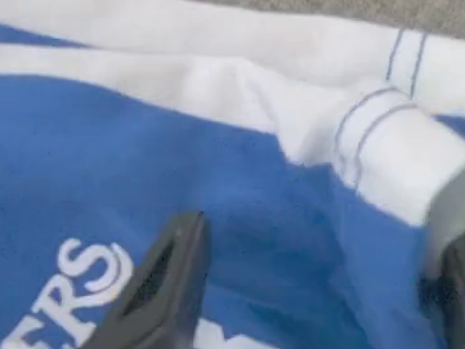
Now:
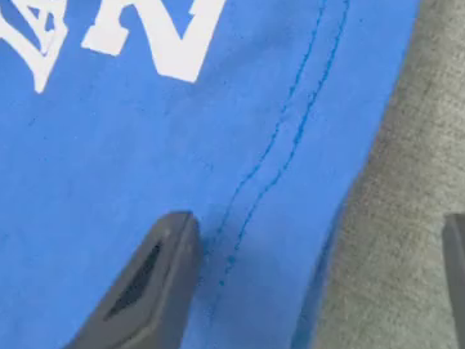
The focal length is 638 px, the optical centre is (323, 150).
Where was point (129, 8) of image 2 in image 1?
out of view
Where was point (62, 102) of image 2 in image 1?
out of view
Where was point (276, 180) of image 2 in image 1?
out of view
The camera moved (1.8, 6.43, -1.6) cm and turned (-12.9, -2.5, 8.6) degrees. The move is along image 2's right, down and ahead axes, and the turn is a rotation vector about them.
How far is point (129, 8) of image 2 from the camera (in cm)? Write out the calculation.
Same point in image 1: out of view, so can't triangulate
Estimated depth ≈ 13.4 cm
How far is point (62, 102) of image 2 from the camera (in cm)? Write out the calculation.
Same point in image 1: out of view, so can't triangulate
Estimated depth ≈ 13.7 cm
